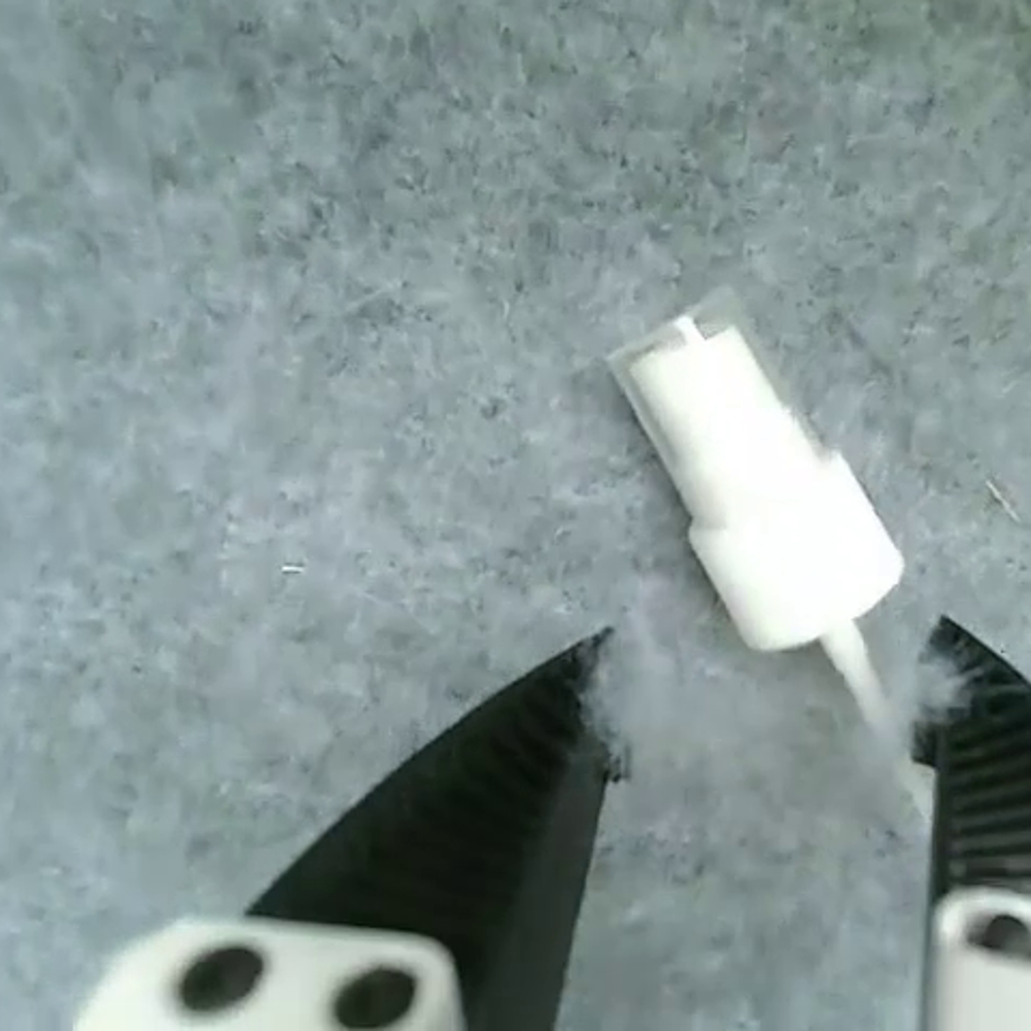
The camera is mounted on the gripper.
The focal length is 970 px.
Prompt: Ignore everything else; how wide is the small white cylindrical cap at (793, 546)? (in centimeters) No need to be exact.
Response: 2 centimeters

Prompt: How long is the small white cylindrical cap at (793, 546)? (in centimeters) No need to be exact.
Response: 4 centimeters

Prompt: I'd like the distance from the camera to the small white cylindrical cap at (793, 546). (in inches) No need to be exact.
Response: 5 inches

